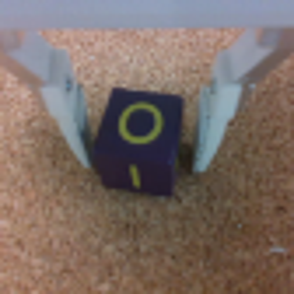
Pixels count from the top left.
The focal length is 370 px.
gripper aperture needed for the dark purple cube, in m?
0.033 metres.
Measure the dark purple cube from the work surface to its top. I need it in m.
0.035 metres.
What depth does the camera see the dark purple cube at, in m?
0.154 metres.
